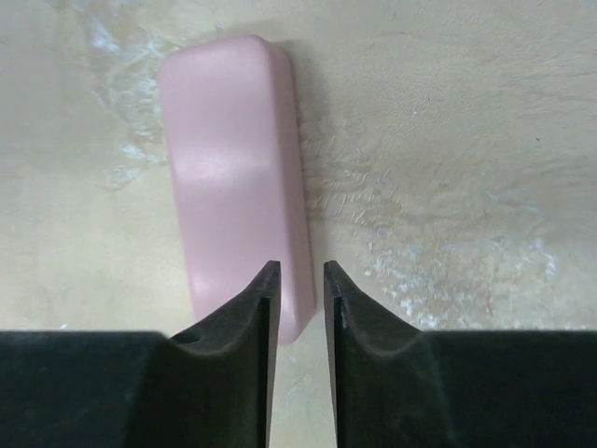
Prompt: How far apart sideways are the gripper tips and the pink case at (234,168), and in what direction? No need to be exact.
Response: left: 0.03 meters

